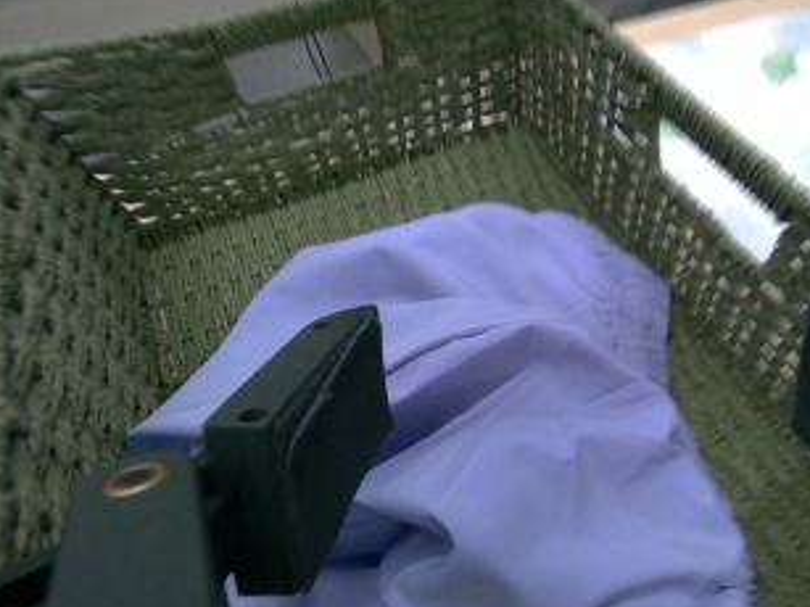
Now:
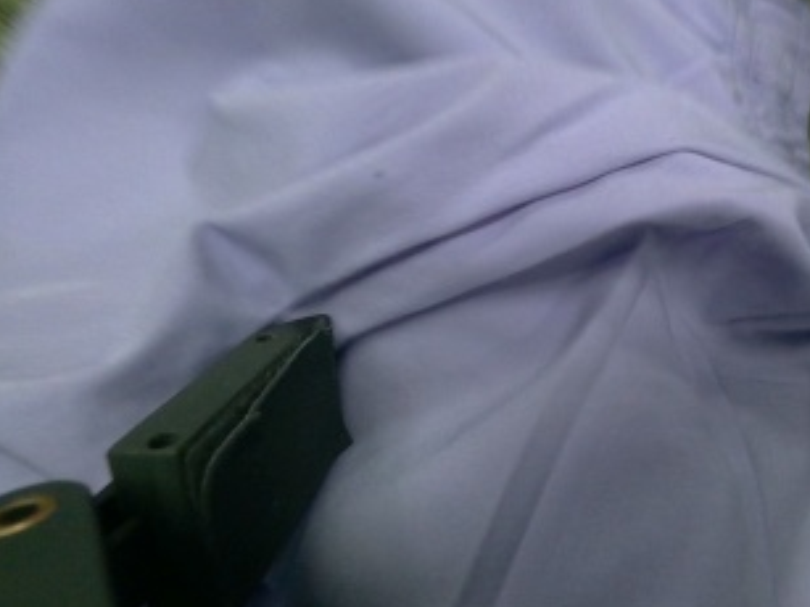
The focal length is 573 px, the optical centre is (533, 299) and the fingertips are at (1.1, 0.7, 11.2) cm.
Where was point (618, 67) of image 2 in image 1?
[534, 305]
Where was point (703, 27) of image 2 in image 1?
[593, 290]
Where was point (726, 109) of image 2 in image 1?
[598, 328]
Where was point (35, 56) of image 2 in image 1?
[261, 300]
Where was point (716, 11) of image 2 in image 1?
[601, 282]
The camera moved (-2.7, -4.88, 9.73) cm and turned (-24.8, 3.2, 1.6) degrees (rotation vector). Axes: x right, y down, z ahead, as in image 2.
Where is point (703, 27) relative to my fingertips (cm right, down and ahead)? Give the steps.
Same point in image 1: (593, 290)
Lens distortion: small
With the camera's turn undone = (593, 290) rotated by (24.8, -3.2, -1.6) degrees = (561, 22)
Parallax in x = 561 - 703 = -142 px
Pixels from centre = 561 - 533 = 28 px
Depth = (focal length × move right - pixels from centre × move ahead) / parallax = (573 × (-2.7) - 28 × 9.73) / (-142) = (-1547.1 - 272.44) / (-142) = -1819.54 / (-142) = 12.8 cm
Right of the camera = (x - centre x) × depth / focal length = (703 - 533) × 12.8 / 573 = 3.8 cm
Down from the camera = (y - centre y) × depth / focal length = (27 - 299) × 12.8 / 573 = -6.1 cm
Offset = (right, down, depth) - fingertips = (3.8, -6.1, 12.8) - (1.1, 0.7, 11.2) = (2.7, -6.8, 1.6) cm
If I closed now, would that point be between the fingertips? no
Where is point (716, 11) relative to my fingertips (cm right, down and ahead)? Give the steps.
Same point in image 1: (601, 282)
Lens distortion: small
With the camera's turn undone = (601, 282) rotated by (24.8, -3.2, -1.6) degrees = (570, 12)
Parallax in x = 570 - 716 = -146 px
Pixels from centre = 570 - 533 = 37 px
Depth = (focal length × move right - pixels from centre × move ahead) / parallax = (573 × (-2.7) - 37 × 9.73) / (-146) = (-1547.1 - 360.01) / (-146) = -1907.11 / (-146) = 13.1 cm
Right of the camera = (x - centre x) × depth / focal length = (716 - 533) × 13.1 / 573 = 4.2 cm
Down from the camera = (y - centre y) × depth / focal length = (11 - 299) × 13.1 / 573 = -6.6 cm
Offset = (right, down, depth) - fingertips = (4.2, -6.6, 13.1) - (1.1, 0.7, 11.2) = (3.1, -7.3, 1.9) cm
If I closed now, would that point be between the fingertips? no
